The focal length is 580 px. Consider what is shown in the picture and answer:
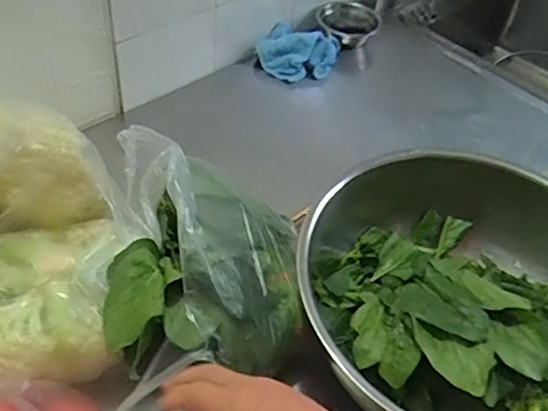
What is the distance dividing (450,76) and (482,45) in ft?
2.125

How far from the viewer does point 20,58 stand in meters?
0.793

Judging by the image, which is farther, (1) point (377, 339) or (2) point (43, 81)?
(2) point (43, 81)

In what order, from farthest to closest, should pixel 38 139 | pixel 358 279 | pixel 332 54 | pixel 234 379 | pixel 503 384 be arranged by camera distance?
pixel 332 54
pixel 358 279
pixel 38 139
pixel 503 384
pixel 234 379

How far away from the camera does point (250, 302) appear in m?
0.606

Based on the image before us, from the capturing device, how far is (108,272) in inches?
23.36

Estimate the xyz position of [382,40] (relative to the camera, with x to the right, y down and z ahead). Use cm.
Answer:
(22.3, -33.8, 118.7)

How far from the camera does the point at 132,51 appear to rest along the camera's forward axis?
966 mm

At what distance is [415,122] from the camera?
1.128 metres

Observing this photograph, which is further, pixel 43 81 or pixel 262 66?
pixel 262 66

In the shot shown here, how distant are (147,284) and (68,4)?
1.423ft

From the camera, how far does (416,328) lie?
56.6 centimetres

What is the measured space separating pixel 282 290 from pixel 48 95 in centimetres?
47.6

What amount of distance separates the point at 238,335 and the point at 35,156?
295mm

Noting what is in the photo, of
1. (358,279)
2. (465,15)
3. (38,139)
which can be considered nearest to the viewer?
(38,139)

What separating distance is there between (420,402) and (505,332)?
4.38 inches

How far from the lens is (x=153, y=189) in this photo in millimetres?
674

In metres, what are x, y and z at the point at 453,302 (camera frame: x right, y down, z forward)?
(0.181, 0.098, 0.582)

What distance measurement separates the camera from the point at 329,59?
107.4 cm

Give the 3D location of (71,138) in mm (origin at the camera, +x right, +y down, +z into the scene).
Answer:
(-228, -75, 651)

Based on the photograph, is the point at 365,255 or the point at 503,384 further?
the point at 365,255

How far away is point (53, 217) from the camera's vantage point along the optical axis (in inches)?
27.39

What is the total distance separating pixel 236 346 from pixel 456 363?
212 millimetres
